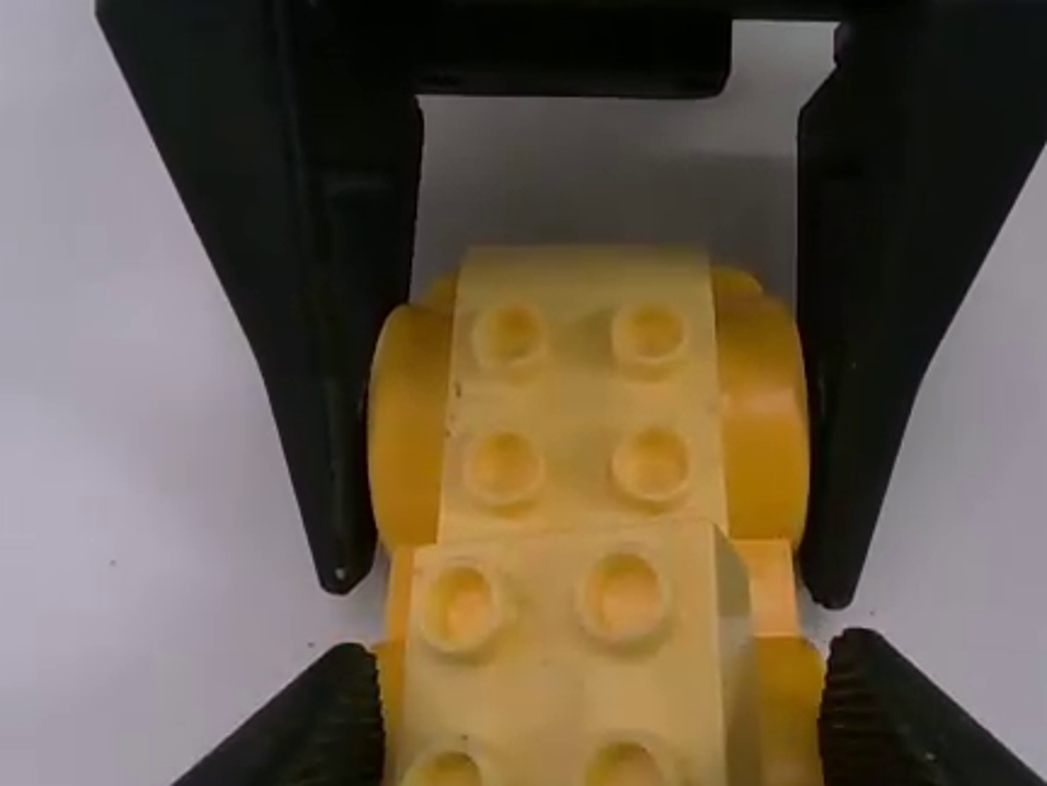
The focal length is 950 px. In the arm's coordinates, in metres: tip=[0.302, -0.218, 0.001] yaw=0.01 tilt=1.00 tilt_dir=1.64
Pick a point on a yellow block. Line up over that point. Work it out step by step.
Yellow block: pixel (575, 738)
Going straight down, the gripper lands at: (604, 692)
Error right in the image ≈ -0.002 m
Error up in the image ≈ -0.005 m
Image right, in the arm's axes = (cos(yaw), sin(yaw)) = (cos(0.01), sin(0.01)) = (1.000, 0.010)
Image up, in the arm's axes = (-sin(yaw), cos(yaw)) = (-0.010, 1.000)
Move = error right × image right + error up × image up = -0.002 × (1.000, 0.010) + (-0.005) × (-0.010, 1.000) = (-0.002, -0.005) m
New position = tip + move = (0.302, -0.218) + (-0.002, -0.005) = (0.300, -0.223) m
Distance to move = √((-0.002)² + (-0.005)²) = 0.005 m
Lined up before moving (within 0.02 m)? 0.005 < 0.02, so yes
